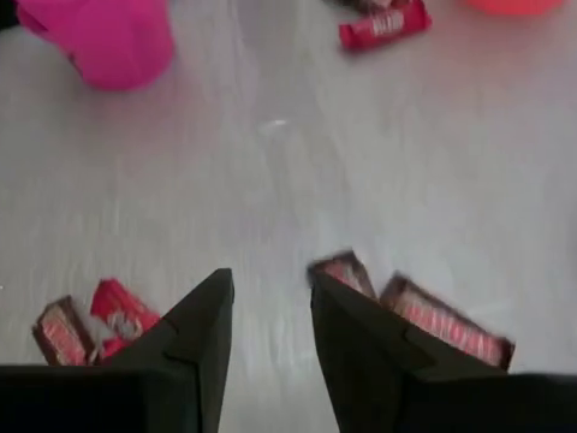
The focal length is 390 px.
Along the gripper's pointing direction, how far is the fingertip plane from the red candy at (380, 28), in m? 0.328 m
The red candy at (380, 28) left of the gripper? nope
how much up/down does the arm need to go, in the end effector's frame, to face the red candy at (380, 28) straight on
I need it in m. up 0.097 m
